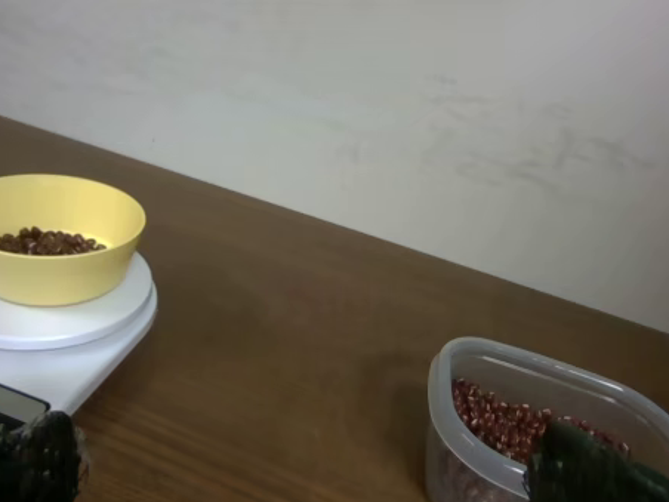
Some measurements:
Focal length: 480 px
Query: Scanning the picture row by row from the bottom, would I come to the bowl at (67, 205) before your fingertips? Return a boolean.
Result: false
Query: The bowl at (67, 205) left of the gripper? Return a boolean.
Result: true
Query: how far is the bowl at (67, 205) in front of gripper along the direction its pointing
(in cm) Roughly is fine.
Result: ~28 centimeters
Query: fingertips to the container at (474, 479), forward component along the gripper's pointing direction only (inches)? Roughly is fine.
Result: ~4 inches
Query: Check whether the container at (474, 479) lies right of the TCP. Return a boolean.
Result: true
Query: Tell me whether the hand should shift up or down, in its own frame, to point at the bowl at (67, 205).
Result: down
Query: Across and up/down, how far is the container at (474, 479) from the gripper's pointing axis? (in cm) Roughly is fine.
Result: right 9 centimeters, down 14 centimeters
